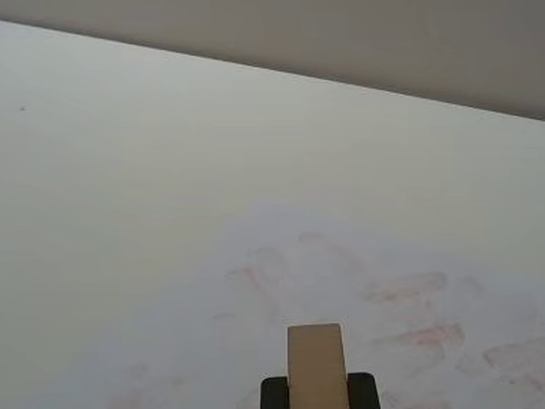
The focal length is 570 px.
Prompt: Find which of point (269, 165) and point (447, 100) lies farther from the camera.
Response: point (447, 100)

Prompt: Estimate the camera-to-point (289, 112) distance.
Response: 40.2 centimetres

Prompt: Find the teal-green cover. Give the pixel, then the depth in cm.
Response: teal-green cover not visible

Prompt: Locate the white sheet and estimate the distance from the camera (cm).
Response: (419, 276), 26.0 centimetres

